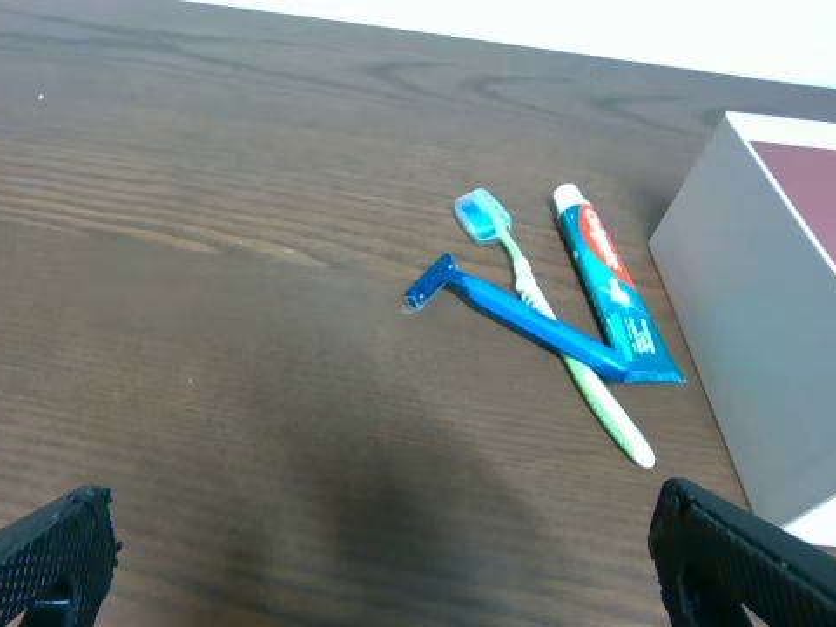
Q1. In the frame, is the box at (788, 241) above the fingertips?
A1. Yes.

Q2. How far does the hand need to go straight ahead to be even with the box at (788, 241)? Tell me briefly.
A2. Estimated 15.5 cm.

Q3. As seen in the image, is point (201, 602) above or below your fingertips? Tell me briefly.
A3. In the image, point (201, 602) is below the fingertips.

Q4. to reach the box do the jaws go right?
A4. Yes

